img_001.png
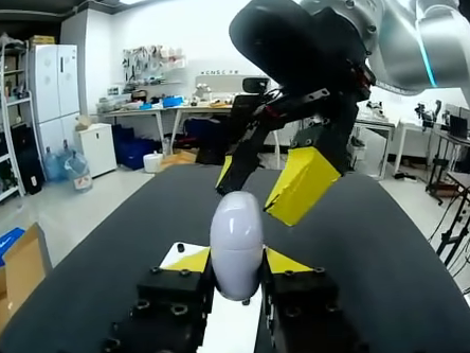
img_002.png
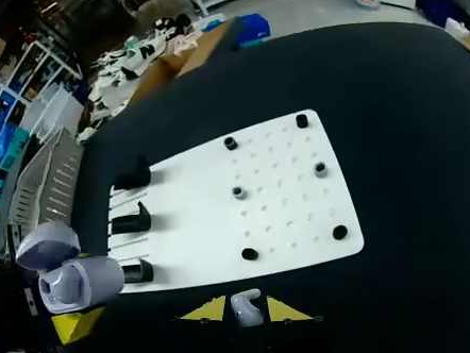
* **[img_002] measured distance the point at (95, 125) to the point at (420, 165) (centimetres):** 122
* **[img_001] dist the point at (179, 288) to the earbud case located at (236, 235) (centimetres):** 3
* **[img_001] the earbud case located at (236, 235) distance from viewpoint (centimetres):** 9
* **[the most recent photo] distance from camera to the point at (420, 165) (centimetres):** 17
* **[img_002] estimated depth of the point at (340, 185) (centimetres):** 19
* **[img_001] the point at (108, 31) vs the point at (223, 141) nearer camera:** point at (223, 141)
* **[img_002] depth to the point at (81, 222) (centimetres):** 33
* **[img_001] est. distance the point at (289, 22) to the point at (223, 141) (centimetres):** 222
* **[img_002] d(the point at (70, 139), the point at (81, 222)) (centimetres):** 19
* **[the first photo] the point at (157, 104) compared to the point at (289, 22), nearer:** point at (289, 22)
